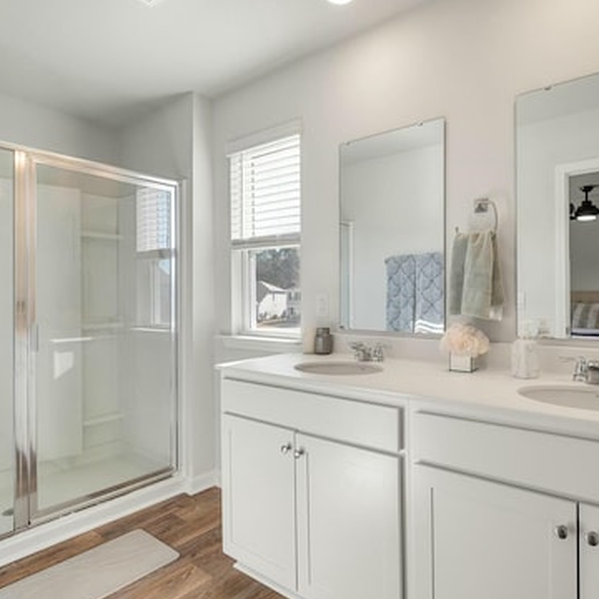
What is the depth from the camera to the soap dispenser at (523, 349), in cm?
154.7
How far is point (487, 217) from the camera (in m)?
1.78
